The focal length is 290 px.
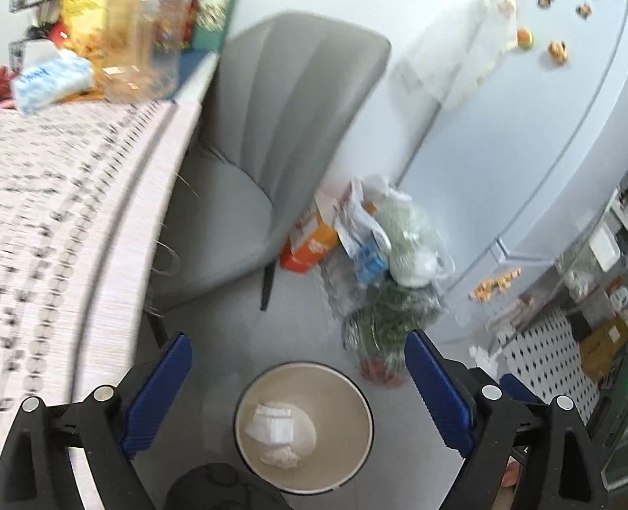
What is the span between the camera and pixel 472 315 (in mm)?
965

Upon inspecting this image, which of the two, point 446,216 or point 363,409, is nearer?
point 363,409

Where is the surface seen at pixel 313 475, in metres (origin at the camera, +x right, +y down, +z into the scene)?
(0.007, 0.427, 0.448)

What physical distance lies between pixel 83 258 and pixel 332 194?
102.4 centimetres

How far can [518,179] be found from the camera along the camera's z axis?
60.4 cm

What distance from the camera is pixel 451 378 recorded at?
0.253ft

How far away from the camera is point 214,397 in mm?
762

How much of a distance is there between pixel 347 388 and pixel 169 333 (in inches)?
24.67

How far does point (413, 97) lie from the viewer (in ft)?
2.76

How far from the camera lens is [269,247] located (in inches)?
24.28

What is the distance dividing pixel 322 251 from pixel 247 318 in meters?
0.36

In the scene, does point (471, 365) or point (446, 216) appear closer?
point (446, 216)

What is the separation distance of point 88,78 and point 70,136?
6.50 inches

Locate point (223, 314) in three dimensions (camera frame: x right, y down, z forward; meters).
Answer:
(-0.302, 0.200, 0.939)

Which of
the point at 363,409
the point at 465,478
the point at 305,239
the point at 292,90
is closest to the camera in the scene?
the point at 465,478

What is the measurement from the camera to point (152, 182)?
8.89 inches

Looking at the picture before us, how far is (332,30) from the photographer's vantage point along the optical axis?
0.51 meters

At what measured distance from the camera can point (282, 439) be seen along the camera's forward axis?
1.870 feet

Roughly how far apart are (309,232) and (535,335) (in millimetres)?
1580

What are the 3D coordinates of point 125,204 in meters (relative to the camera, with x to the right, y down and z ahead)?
(-0.154, -0.042, 0.200)

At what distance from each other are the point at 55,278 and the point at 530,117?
914 millimetres

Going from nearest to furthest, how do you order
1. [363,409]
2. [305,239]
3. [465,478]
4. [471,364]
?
[465,478] → [363,409] → [305,239] → [471,364]
